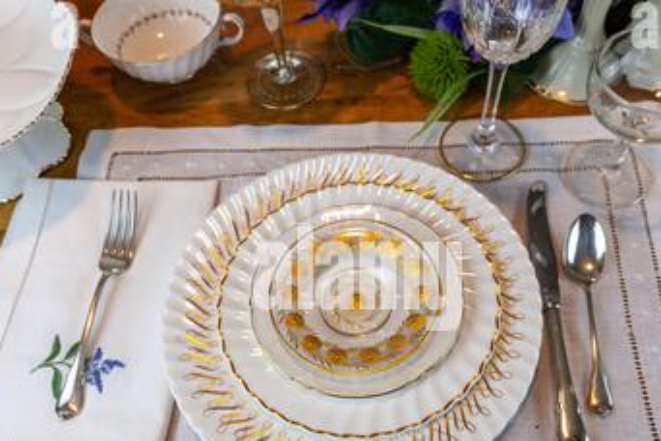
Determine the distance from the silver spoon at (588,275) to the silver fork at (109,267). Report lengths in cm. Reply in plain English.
About 35.3 cm.

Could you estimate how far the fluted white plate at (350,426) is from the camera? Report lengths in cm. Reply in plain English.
Close to 57.8 cm.

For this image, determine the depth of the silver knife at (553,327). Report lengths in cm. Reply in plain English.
Depth: 63.4 cm.

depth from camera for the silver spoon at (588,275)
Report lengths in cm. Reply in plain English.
66.0 cm.

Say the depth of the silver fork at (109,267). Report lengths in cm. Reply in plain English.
The silver fork at (109,267) sits about 67.2 cm away.

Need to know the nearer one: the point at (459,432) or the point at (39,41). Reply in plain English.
It's the point at (459,432).

